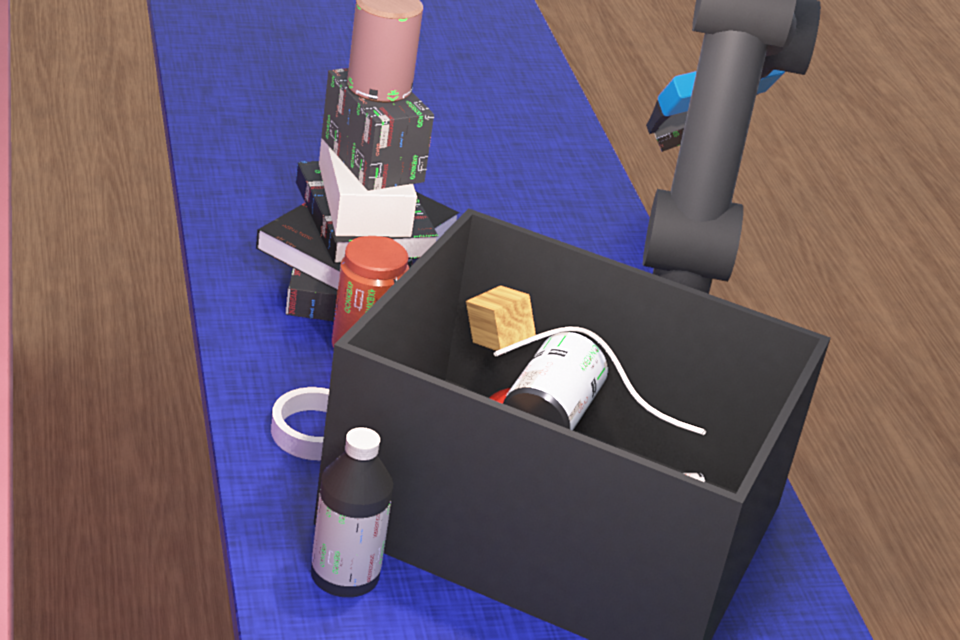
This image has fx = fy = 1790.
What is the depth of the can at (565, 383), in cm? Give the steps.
Real span: about 7.1 cm
Endpoints: (531, 361), (590, 400)
Apparent span = sqrt((590 - 531)^2 + (400 - 361)^2) = 71 px
Distance = focal length * real span / apparent span = 1790 * 7.1 / 71 = 179.0 cm
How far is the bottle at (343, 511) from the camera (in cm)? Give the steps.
Real span: about 6.5 cm
Endpoints: (318, 508), (388, 517)
Apparent span = sqrt((388 - 318)^2 + (517 - 508)^2) = 71 px
Distance = focal length * real span / apparent span = 1790 * 6.5 / 71 = 163.9 cm
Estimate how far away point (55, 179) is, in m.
3.863
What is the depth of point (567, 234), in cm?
229.7
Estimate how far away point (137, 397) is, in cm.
328.7
